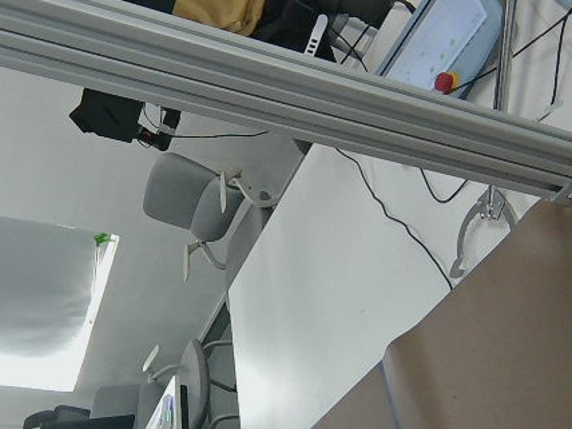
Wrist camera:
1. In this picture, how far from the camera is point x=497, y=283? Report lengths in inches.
27.6
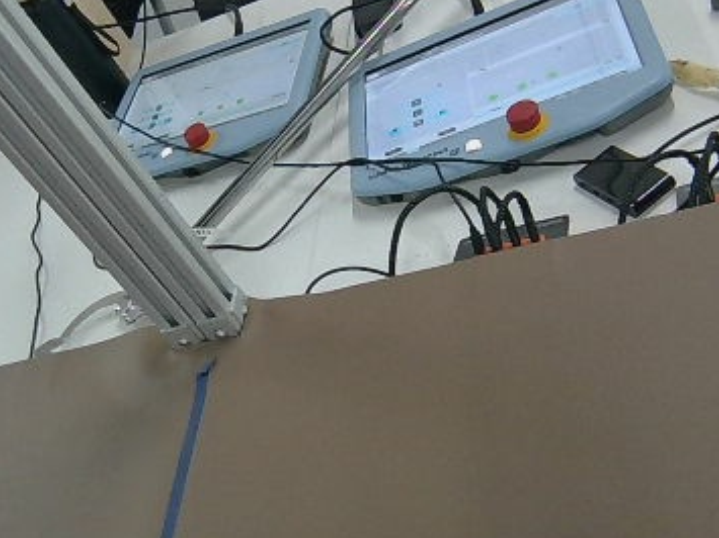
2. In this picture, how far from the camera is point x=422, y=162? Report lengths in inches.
33.8
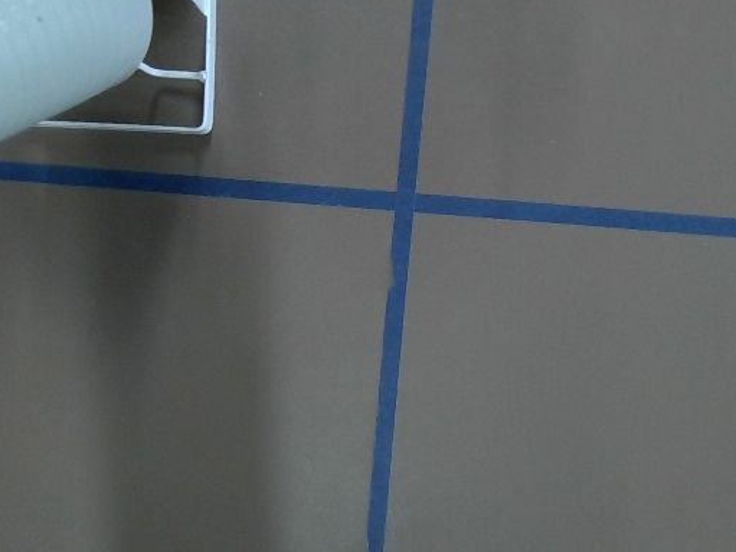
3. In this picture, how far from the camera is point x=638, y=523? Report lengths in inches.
14.3
